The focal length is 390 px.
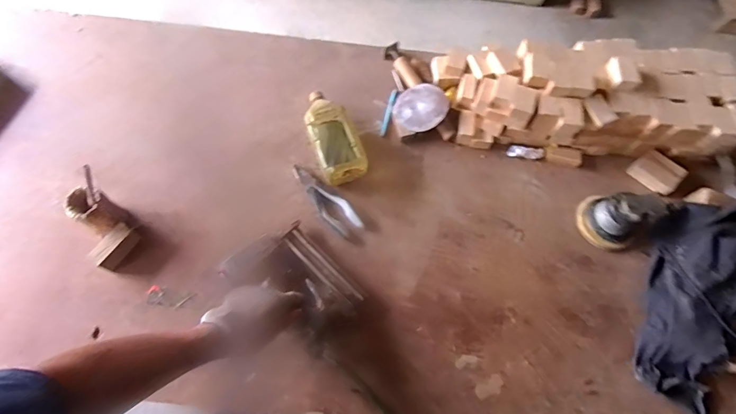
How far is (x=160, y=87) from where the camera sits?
0.912 m

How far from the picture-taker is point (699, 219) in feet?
2.489

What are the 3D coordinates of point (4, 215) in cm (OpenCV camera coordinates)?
(-70.7, 1.6, 76.7)

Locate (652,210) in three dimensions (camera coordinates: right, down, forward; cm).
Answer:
(53.9, 0.8, 74.7)

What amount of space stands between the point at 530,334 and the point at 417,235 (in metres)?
0.273

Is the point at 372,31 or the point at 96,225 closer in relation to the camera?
the point at 96,225

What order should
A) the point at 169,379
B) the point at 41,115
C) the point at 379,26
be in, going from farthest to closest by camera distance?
the point at 379,26, the point at 41,115, the point at 169,379

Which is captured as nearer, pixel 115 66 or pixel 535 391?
pixel 535 391

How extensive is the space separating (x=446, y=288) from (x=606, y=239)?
332mm

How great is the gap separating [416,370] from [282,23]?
1909 mm

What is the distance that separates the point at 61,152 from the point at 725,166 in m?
1.390

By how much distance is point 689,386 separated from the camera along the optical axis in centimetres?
67.3

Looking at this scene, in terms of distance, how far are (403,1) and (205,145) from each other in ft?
4.915

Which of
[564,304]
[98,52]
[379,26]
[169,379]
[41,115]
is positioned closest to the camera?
[169,379]

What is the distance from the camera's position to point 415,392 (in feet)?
2.168

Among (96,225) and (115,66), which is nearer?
(96,225)

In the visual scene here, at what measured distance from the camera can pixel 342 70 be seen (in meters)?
0.929

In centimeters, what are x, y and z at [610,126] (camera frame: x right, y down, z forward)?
(49.1, -16.3, 79.7)

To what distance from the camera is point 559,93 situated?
0.781 metres

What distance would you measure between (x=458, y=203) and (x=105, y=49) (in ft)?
2.940

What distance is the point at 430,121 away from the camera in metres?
0.840

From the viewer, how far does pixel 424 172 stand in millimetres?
842

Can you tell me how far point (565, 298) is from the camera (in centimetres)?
74.5
